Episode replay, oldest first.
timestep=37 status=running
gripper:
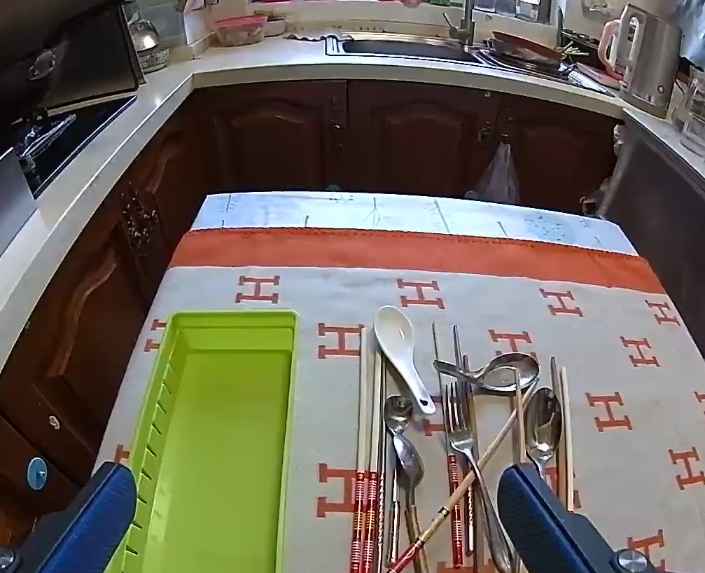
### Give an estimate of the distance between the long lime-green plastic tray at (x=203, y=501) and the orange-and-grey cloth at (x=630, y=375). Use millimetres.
Roughly 444 mm.

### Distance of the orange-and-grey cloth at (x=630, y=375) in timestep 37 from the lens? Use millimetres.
The orange-and-grey cloth at (x=630, y=375) in timestep 37 sits about 397 mm away.

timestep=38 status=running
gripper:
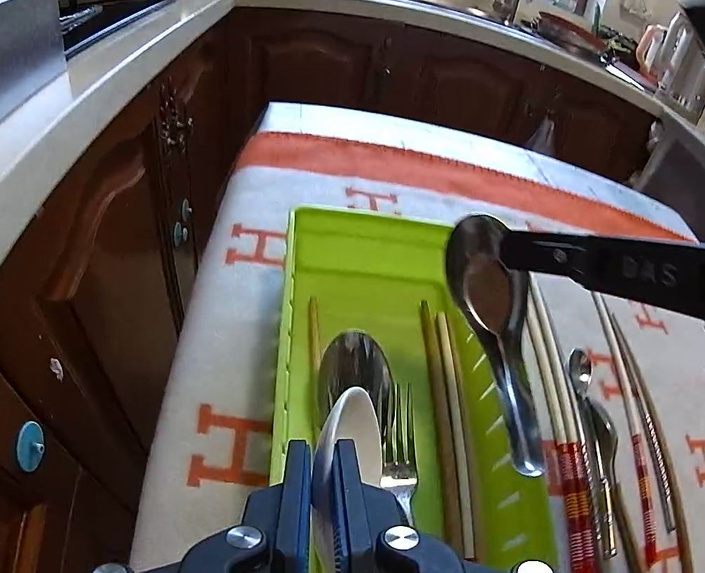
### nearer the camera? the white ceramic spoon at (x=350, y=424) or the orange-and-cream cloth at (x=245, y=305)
The white ceramic spoon is in front.

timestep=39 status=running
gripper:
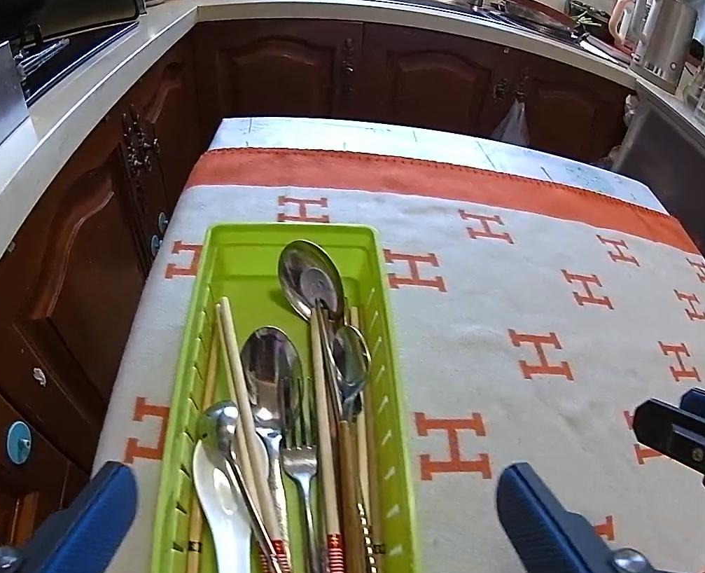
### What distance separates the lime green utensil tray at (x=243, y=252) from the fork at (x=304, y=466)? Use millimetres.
Approximately 162 mm.

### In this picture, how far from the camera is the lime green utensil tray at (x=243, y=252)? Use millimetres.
Roughly 309 mm.

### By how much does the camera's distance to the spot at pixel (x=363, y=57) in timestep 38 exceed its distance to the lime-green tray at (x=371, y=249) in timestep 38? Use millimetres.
Approximately 554 mm.

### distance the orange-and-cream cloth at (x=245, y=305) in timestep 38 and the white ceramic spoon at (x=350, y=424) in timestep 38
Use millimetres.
Roughly 141 mm in a straight line.

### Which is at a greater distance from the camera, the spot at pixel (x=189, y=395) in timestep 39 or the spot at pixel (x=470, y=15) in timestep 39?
My answer is the spot at pixel (x=470, y=15) in timestep 39.

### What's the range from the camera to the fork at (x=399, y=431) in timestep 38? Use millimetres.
I'd say 207 mm.

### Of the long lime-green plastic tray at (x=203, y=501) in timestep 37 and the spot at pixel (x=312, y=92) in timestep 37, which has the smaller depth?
That would be the long lime-green plastic tray at (x=203, y=501) in timestep 37.

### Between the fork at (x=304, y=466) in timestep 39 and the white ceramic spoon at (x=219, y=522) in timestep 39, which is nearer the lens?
Going with the white ceramic spoon.

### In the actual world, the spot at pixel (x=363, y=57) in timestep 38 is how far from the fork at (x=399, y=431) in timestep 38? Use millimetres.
It's about 848 mm.

